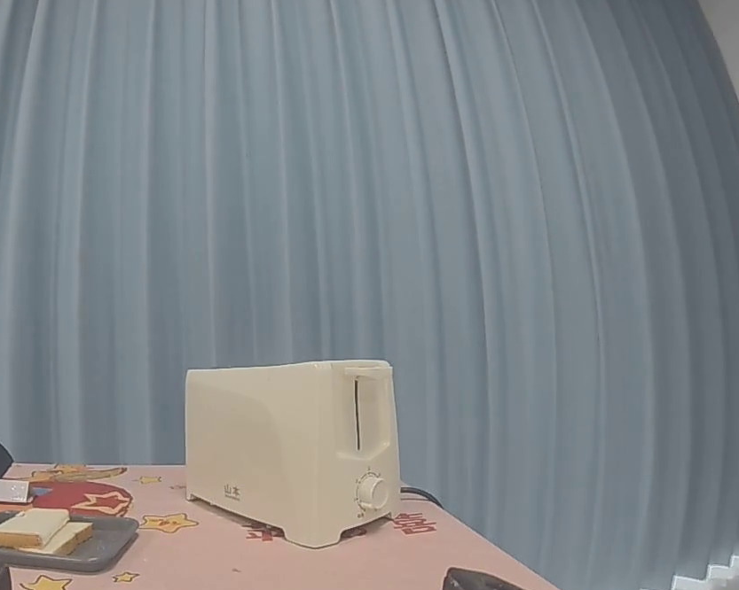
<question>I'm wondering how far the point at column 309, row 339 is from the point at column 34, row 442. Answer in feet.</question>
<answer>2.8 feet</answer>
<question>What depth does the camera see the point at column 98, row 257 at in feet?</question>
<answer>3.7 feet</answer>
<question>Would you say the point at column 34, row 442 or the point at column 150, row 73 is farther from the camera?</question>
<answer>the point at column 150, row 73</answer>
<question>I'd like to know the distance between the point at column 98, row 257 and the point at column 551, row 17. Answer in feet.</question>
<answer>6.1 feet</answer>
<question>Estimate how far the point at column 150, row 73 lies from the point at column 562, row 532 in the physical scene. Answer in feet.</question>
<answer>6.3 feet</answer>
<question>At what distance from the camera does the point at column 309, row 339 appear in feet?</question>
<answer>4.1 feet</answer>
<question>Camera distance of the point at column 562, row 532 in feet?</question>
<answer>4.5 feet</answer>
